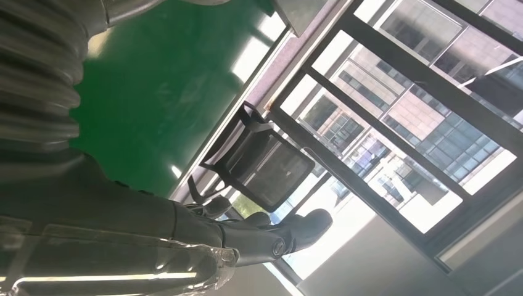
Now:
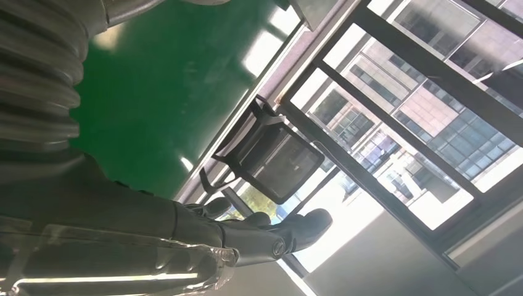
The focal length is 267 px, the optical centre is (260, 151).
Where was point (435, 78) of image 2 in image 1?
[421, 82]
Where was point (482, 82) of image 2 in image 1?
[466, 86]
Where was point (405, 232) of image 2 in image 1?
[397, 235]
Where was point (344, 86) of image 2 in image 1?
[333, 92]
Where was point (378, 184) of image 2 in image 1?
[369, 189]
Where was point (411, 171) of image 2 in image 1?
[401, 174]
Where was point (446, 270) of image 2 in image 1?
[438, 273]
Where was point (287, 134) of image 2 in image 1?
[277, 141]
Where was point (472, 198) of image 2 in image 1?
[461, 200]
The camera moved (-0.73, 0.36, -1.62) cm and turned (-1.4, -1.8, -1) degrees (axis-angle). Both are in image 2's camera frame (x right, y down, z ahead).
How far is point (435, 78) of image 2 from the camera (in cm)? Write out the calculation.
Match in image 1: (421, 82)
Lens distortion: small
Without the rotation = (421, 82) rotated by (1.4, 1.8, 1) degrees = (435, 77)
Parallax in y = 77 - 78 = -1 px, too small to triangulate
Depth ≈ 263.3 cm
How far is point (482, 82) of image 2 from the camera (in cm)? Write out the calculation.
Match in image 1: (466, 86)
Lens distortion: small
Without the rotation = (466, 86) rotated by (1.4, 1.8, 1) degrees = (482, 81)
Parallax in y = 81 - 82 = -1 px, too small to triangulate
Depth ≈ 253.6 cm
